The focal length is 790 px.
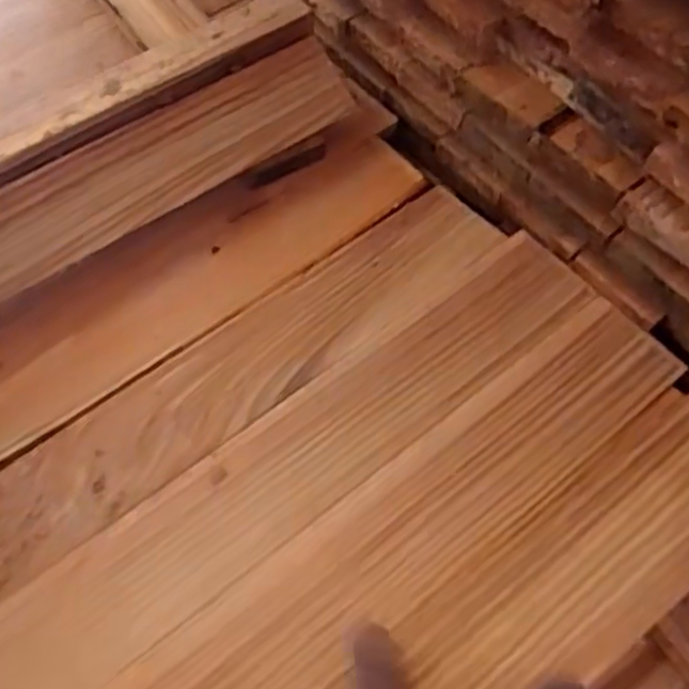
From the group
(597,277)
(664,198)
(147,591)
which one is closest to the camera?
(147,591)

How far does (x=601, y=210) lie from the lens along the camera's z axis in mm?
576

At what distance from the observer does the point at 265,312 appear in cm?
58.4

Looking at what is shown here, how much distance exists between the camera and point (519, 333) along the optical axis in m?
0.599

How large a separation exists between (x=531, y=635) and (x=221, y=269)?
30.7 cm

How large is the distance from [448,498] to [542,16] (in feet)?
1.069

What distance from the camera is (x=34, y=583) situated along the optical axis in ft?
1.595

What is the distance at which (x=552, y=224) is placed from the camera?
0.622 meters

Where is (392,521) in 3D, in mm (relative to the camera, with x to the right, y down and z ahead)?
(26, 106, 526)

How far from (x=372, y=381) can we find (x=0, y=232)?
11.19 inches

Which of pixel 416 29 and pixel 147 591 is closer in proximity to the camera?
pixel 147 591

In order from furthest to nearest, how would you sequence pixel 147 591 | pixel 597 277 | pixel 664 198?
pixel 597 277, pixel 664 198, pixel 147 591

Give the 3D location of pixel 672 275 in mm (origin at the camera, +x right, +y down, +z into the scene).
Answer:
(215, -51, 572)

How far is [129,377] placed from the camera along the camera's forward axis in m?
0.550

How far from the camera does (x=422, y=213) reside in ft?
2.099

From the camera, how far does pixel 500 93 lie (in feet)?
1.892

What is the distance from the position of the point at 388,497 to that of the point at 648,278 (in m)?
0.233

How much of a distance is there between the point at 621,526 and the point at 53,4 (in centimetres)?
65.8

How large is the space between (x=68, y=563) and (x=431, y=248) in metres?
0.341

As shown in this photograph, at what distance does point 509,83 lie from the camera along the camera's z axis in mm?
591

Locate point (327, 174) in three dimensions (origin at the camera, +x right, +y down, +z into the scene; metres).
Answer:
(-0.014, -0.142, 0.650)

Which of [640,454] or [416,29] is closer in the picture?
[640,454]

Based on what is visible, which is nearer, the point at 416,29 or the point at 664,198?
the point at 664,198
